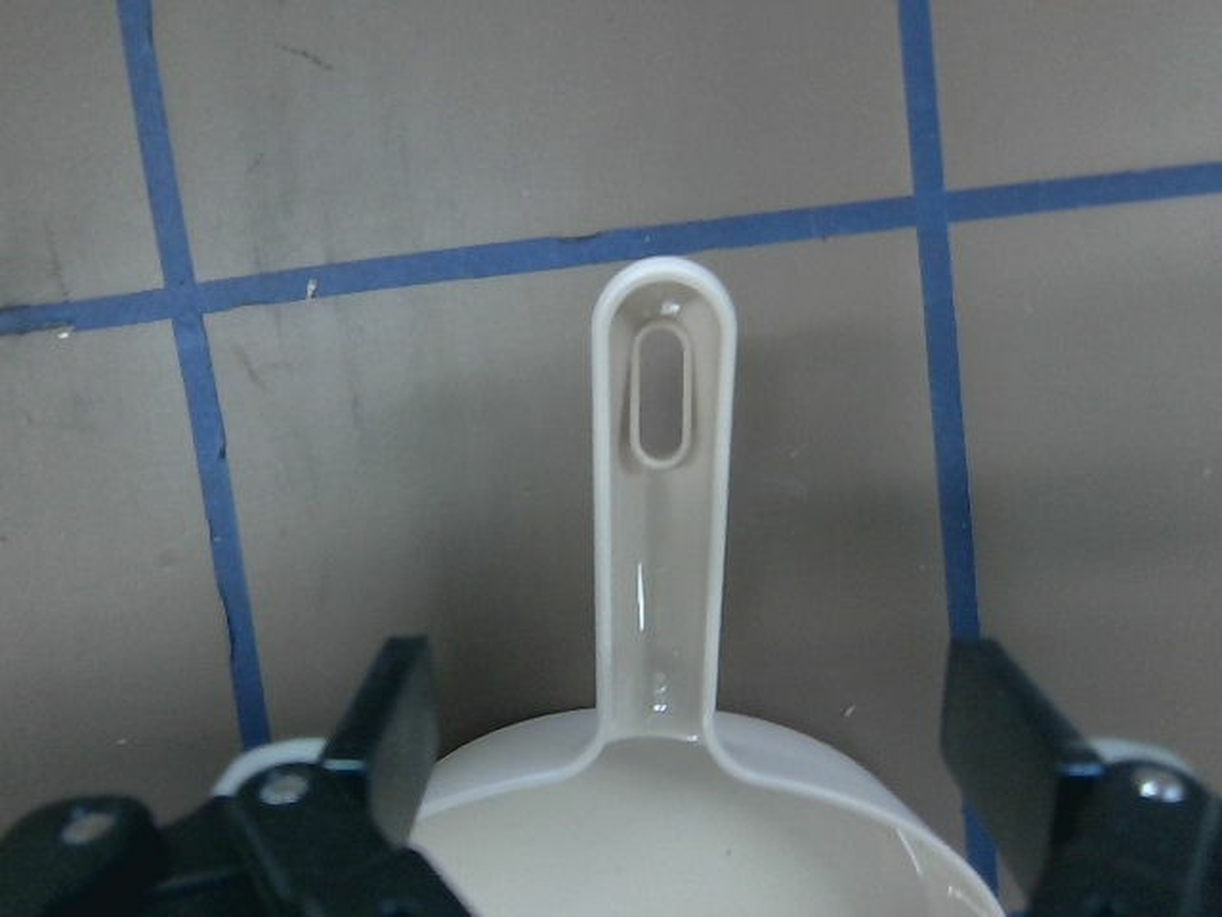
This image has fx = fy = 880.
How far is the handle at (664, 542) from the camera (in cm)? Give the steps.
True size: about 15.1 cm
Edge pixels: (664, 258), (664, 736)
Apparent size = 736 - 258 = 478 px
Depth = focal length * true size / apparent size = 880 * 15.1 / 478 = 27.8 cm
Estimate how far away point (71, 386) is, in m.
0.284
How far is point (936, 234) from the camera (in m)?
0.275
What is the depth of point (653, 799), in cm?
28.3
